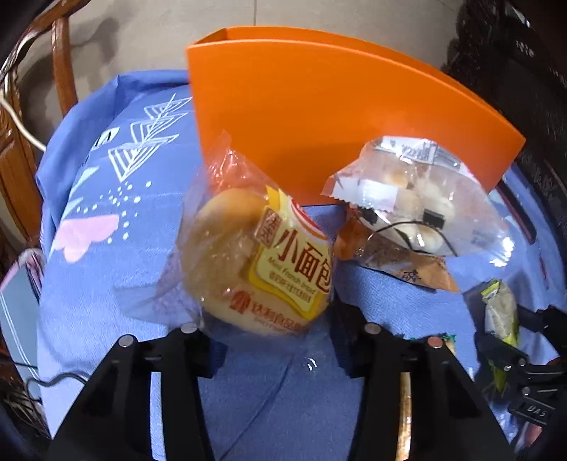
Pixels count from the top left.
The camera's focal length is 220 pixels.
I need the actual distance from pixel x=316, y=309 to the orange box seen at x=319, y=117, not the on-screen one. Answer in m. 0.094 m
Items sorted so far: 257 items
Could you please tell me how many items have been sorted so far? So far, 257 items have been sorted.
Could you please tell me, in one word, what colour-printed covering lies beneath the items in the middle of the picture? Tablecloth
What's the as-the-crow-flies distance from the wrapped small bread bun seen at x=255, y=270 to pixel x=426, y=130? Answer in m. 0.137 m
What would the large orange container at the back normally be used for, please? Holding or storing things
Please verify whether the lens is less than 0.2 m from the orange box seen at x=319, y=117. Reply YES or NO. YES
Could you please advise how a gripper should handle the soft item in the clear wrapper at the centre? Grip it gently from both sides so that it isn't squashed.
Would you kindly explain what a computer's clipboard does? It temporarily holds copied or cut content so that it can be pasted elsewhere.
